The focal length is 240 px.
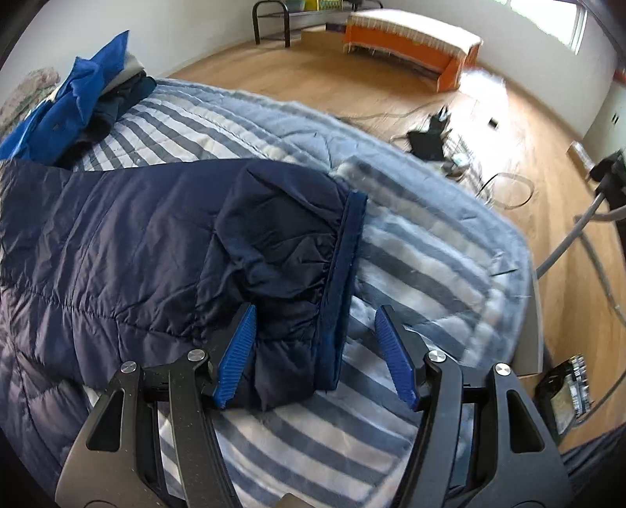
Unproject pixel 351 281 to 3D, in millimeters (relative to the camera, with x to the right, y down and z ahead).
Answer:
(21, 15, 129)

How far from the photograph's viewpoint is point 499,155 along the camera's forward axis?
69.9 centimetres

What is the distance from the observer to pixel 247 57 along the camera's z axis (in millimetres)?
1137

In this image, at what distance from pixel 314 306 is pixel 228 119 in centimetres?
21.2

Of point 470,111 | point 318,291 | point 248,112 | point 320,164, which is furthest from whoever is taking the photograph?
point 470,111

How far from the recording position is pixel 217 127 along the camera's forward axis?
0.208m

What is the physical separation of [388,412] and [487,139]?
110.6cm

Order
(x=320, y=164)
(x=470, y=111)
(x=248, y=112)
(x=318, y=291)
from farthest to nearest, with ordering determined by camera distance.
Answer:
(x=470, y=111) > (x=248, y=112) > (x=320, y=164) > (x=318, y=291)

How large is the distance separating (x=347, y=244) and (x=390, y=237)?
0.033 meters

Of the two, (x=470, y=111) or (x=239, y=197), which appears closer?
(x=239, y=197)

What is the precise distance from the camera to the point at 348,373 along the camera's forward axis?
11.3 cm

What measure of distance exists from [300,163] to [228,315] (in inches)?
4.90

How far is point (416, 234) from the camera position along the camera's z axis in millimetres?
149

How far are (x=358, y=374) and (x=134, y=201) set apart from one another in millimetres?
203

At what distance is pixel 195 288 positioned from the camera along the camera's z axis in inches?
4.72

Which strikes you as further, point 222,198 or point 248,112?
point 248,112

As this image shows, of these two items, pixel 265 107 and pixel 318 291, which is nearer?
pixel 318 291

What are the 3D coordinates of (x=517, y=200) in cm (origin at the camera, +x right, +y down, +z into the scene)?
(75.1, -19.0, 63.8)

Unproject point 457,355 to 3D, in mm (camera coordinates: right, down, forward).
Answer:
(83, 59, 112)

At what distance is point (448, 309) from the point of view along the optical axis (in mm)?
125

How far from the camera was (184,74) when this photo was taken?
1.103 m

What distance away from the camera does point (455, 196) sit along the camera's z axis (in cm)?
16.7

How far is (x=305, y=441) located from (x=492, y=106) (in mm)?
1663
